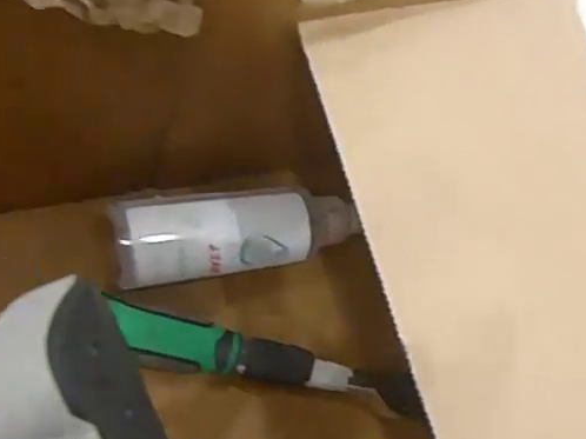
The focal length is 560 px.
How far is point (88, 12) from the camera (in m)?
0.156
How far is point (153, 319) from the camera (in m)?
0.255
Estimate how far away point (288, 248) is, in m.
0.284
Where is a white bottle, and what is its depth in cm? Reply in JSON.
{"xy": [173, 238], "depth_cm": 25.6}
